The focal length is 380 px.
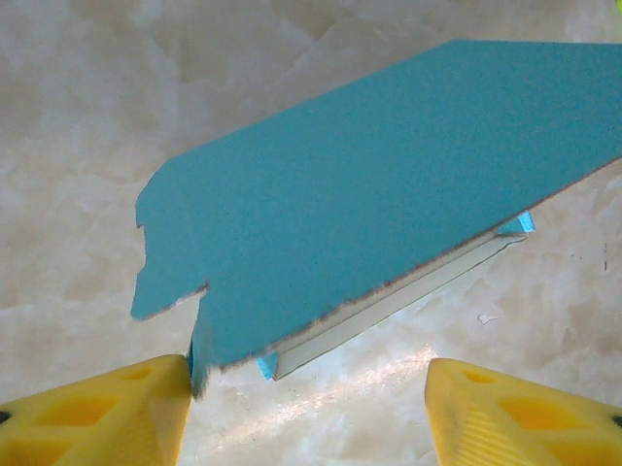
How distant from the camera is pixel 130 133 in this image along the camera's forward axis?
230mm

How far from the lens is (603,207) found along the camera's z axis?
0.983 feet

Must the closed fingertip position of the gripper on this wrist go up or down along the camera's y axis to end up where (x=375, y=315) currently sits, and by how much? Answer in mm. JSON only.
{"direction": "down", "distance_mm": 21}

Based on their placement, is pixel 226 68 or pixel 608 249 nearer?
pixel 226 68

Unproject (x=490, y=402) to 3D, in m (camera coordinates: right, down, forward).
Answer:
(0.033, 0.030, 0.068)

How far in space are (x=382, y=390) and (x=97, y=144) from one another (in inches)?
9.74

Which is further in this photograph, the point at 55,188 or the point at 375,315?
the point at 375,315

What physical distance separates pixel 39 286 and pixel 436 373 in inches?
9.16

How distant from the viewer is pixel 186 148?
237 millimetres

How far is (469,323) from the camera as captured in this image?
282 mm

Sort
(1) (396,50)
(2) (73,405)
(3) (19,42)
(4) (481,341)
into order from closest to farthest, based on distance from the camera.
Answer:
1. (2) (73,405)
2. (3) (19,42)
3. (1) (396,50)
4. (4) (481,341)

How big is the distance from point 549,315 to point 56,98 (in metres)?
0.37

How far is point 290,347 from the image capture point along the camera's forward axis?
0.26m

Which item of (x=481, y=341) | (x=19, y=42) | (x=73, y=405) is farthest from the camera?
(x=481, y=341)

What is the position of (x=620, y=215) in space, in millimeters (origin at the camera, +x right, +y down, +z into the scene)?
(254, -17, 303)

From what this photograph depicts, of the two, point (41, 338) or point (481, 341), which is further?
point (481, 341)

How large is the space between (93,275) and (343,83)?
0.20m

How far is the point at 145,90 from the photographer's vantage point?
23.0 cm

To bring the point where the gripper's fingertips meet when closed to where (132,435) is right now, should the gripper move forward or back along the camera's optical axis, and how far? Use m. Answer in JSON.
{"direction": "back", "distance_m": 0.028}

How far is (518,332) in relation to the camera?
11.42 inches

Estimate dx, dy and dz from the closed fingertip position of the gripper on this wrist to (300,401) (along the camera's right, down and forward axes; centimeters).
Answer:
(-0.3, 7.8, 16.6)

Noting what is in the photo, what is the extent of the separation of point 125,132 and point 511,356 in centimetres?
31.4

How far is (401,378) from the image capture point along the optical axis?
27.3 centimetres

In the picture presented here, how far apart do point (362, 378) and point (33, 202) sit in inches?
9.31

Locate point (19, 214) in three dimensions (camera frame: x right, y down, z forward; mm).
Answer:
(-166, -13, 221)

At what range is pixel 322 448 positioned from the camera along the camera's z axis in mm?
264

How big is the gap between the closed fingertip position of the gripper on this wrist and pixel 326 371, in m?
0.18
